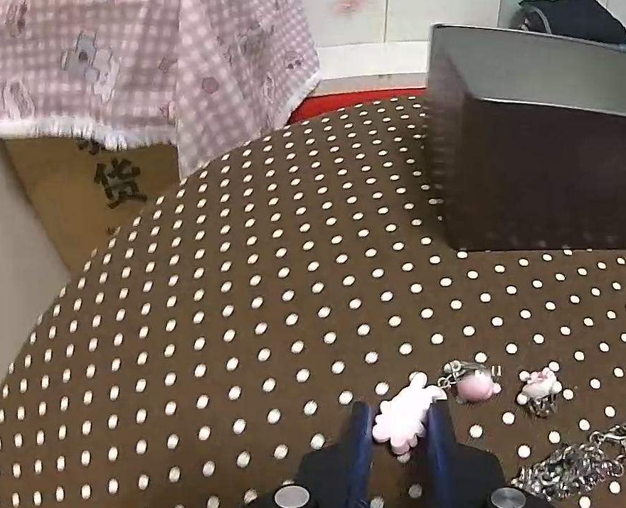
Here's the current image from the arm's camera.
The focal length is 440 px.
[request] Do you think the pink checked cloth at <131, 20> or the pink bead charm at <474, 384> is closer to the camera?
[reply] The pink bead charm.
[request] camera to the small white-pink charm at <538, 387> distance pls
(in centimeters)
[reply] 11.6cm.
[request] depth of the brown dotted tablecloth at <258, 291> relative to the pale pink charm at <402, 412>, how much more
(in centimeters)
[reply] 4.7cm.
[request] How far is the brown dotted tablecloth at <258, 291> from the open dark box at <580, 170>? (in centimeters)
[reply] 12.9cm.
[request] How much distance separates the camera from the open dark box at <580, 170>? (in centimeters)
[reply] 13.7cm.
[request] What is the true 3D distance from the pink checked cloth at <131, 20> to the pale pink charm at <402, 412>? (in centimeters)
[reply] 61.9cm.
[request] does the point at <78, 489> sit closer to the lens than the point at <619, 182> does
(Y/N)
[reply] Y.
